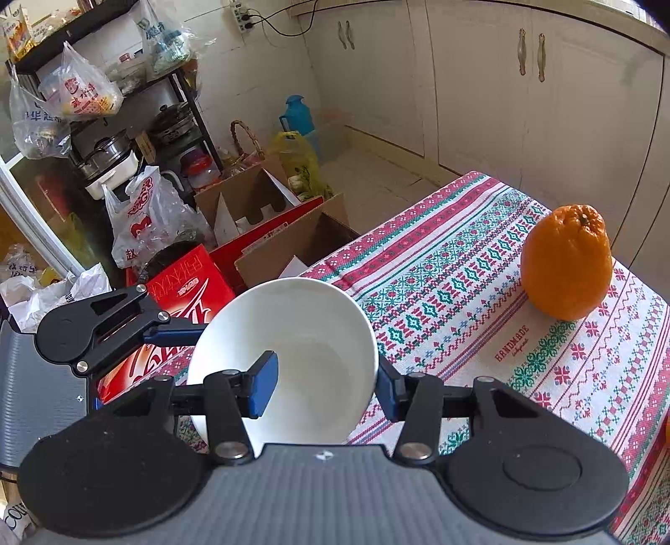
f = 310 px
For my depth test, please say which of the spot at 142,198 and the spot at 63,325 is the farther object. Return JSON.
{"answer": "spot at 142,198"}

From where the camera sits, does the spot at 156,183 lie nearer than the spot at 425,191? Return JSON.
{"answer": true}

How far apart, point to point, are the spot at 63,325 and the spot at 156,183 (millimeters)? Roughly is fine. Return JSON.
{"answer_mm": 986}

distance camera the spot at 441,343
I need it in millimeters. Roughly is fine. Return JSON.
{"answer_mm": 223}

distance from camera to the spot at 311,105 (millimeters)? Roughly is fine. Return JSON.
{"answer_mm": 1537}

Depth of the spot at 560,265 from the viewer (millimeters)? Roughly is fine. Return JSON.
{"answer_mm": 169}

